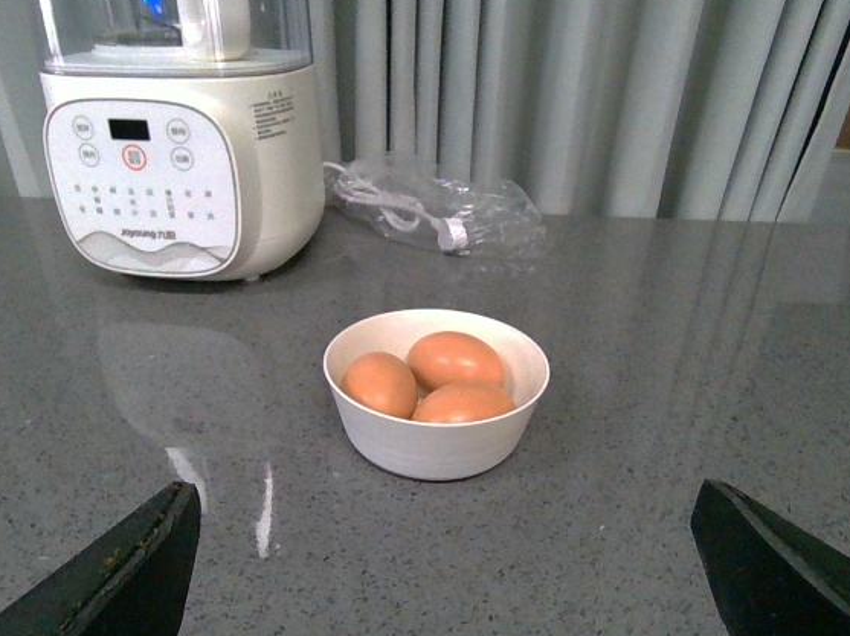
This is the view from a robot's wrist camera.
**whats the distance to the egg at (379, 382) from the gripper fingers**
8.4 in.

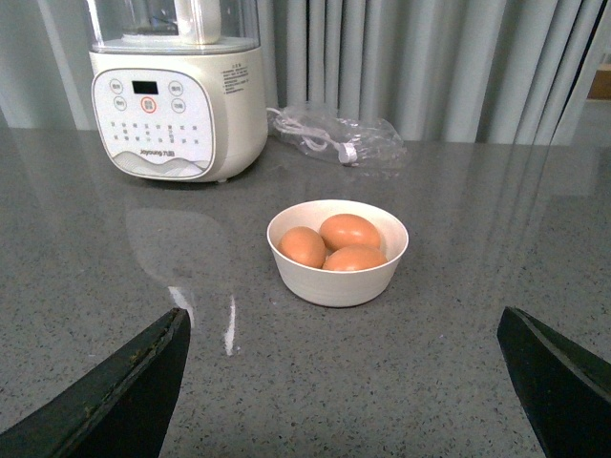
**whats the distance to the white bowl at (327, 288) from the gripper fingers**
7.5 in.

